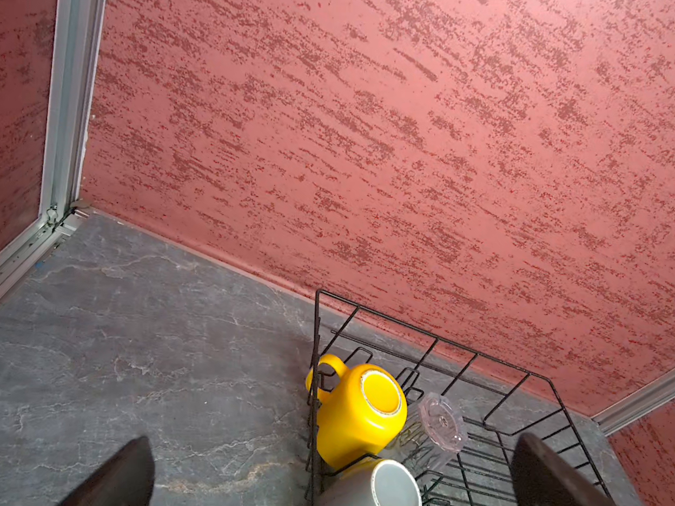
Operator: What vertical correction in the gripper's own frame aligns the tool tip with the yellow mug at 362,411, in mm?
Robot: down: 224 millimeters
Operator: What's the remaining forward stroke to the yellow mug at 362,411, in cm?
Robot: 20.3 centimeters
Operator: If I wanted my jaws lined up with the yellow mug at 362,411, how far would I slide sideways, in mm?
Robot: right: 32 millimeters
